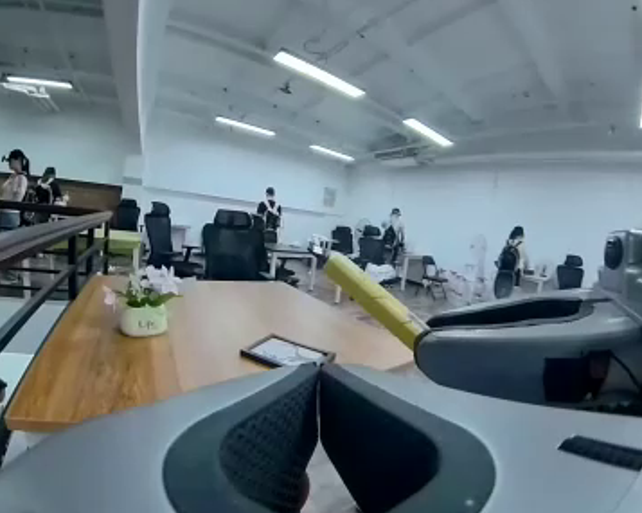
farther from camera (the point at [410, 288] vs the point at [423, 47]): The point at [410, 288]
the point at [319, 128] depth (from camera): 5.92 m
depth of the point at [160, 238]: 2.84 m
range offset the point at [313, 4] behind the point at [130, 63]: 0.84 m
